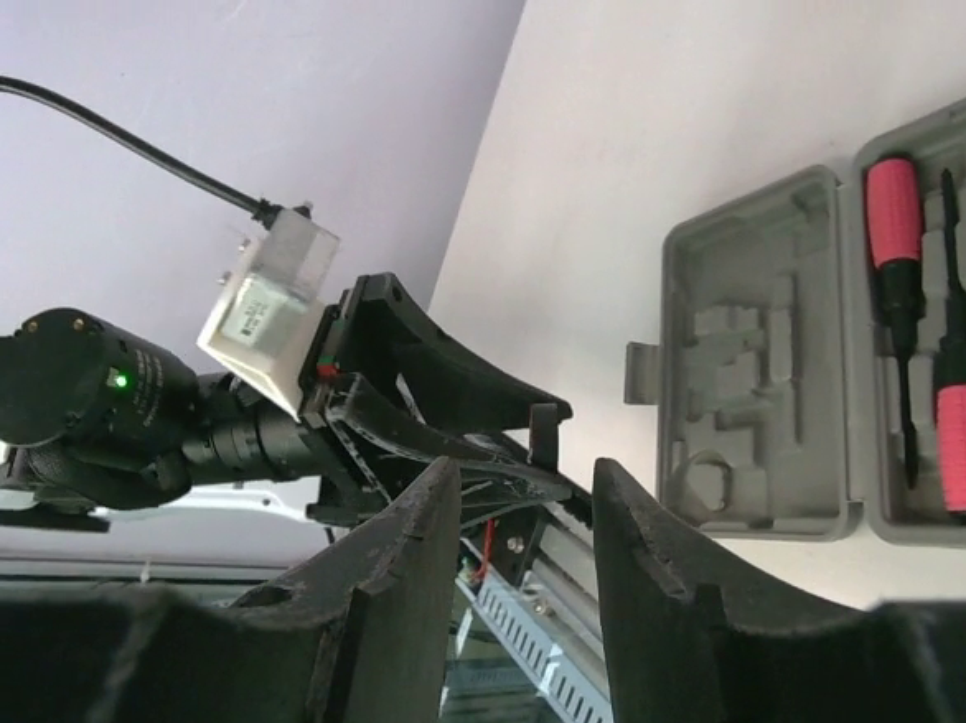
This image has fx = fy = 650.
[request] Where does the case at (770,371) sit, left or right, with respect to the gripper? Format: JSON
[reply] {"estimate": "right"}
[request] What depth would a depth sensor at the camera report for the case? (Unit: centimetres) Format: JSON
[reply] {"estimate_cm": 35.6}
